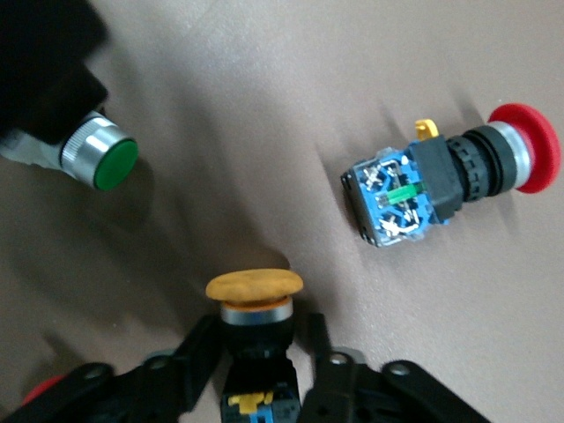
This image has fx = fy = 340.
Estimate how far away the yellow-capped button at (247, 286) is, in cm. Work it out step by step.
Actual span ~ 3.7 cm
Opposite edges: (205, 290), (302, 282)
Span in pixels = sqrt((302 - 205)**2 + (290 - 282)**2) = 97 px
Distance from the camera = focal length * actual span / span in pixels = 340 * 3.7 / 97 = 13.0 cm
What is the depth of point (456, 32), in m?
0.161
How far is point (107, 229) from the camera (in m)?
0.155
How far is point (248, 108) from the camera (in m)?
0.158
